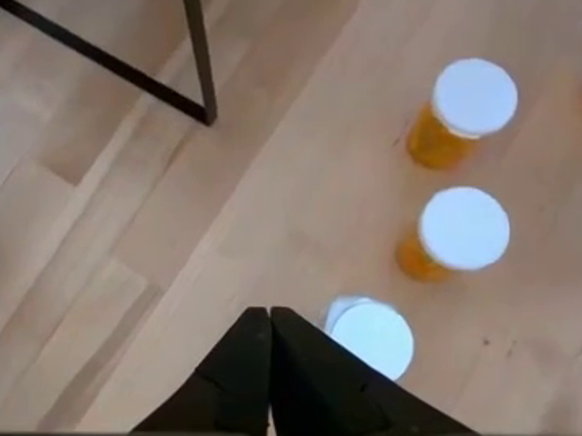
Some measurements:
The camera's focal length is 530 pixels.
> Estimate the distance between the camera and the white bottle at pixel [372, 338]. Tell me briefly.
It's about 25.0 centimetres away.
> Estimate the distance between the camera and the spot at pixel [497, 70]. Tell me briefly.
It's about 31.5 centimetres away.
> Estimate the distance between the camera and the spot at pixel [371, 118]. Tell me briefly.
It's about 37.5 centimetres away.
